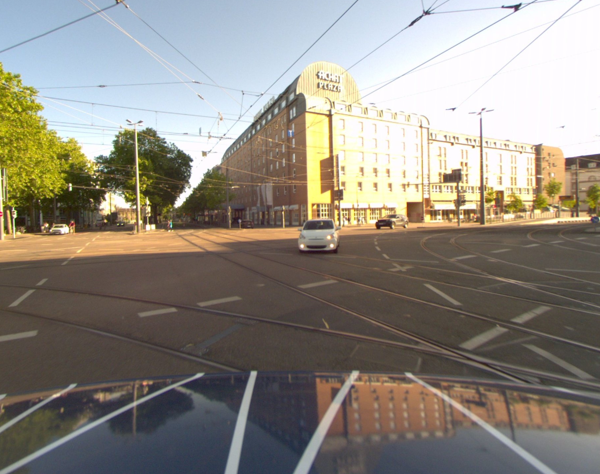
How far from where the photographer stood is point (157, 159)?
53.2m

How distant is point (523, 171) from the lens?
89.0 metres

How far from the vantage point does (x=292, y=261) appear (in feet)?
36.8

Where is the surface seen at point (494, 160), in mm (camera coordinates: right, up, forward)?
(46731, 19084, 81557)

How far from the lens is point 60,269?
384 inches

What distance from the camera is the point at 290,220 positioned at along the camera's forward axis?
5732 centimetres

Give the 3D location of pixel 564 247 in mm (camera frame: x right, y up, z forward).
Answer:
(12406, -454, 16693)

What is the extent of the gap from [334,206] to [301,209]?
18.8ft

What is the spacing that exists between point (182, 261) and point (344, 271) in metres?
6.37

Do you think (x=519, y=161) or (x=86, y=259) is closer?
(x=86, y=259)

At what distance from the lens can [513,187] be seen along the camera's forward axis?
87.1m

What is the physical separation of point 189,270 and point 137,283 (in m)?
2.06

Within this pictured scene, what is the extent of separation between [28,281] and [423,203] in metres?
68.6

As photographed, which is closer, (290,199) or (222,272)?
(222,272)

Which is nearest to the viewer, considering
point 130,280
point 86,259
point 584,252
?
point 130,280

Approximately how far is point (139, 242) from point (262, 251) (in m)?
11.8

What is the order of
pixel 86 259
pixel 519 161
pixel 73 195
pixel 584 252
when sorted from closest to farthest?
pixel 86 259 → pixel 584 252 → pixel 73 195 → pixel 519 161

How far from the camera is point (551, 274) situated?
29.8 ft

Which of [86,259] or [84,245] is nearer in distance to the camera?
[86,259]

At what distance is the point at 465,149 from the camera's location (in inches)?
2948

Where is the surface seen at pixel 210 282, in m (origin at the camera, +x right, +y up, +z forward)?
(-2.45, -1.23, 7.84)

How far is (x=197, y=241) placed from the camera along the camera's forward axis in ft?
71.0

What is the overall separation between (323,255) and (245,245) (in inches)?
262
